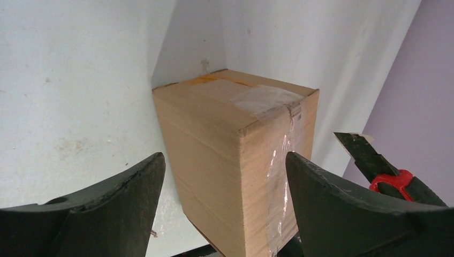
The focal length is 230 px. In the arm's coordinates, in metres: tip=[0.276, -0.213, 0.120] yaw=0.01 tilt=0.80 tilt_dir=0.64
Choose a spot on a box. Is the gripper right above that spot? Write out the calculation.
Box: pixel (237, 116)
Where the gripper would land: (210, 146)
Gap right in the image ≈ 0.016 m
Gap up in the image ≈ 0.022 m
Image right, in the arm's axes = (cos(yaw), sin(yaw)) = (cos(0.01), sin(0.01)) = (1.000, 0.010)
Image up, in the arm's axes = (-sin(yaw), cos(yaw)) = (-0.010, 1.000)
Move = gap right × image right + gap up × image up = 0.016 × (1.000, 0.010) + 0.022 × (-0.010, 1.000) = (0.016, 0.022) m
New position = tip + move = (0.276, -0.213) + (0.016, 0.022) = (0.292, -0.191) m
Length of the move = √(0.016² + 0.022²) = 0.027 m
Lined up (within 0.02 m)? 0.027 ≥ 0.02, so no
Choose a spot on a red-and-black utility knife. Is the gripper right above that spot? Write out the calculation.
Red-and-black utility knife: pixel (394, 182)
Where the gripper would land: (210, 146)
Gap right in the image ≈ 0.055 m
Gap up in the image ≈ 0.000 m
Image right, in the arm's axes = (cos(yaw), sin(yaw)) = (cos(0.01), sin(0.01)) = (1.000, 0.010)
Image up, in the arm's axes = (-sin(yaw), cos(yaw)) = (-0.010, 1.000)
Move = gap right × image right + gap up × image up = 0.055 × (1.000, 0.010) + 0.000 × (-0.010, 1.000) = (0.055, 0.001) m
New position = tip + move = (0.276, -0.213) + (0.055, 0.001) = (0.331, -0.212) m
Length of the move = √(0.055² + 0.001²) = 0.055 m
Lined up (within 0.02 m)? 0.055 ≥ 0.02, so no
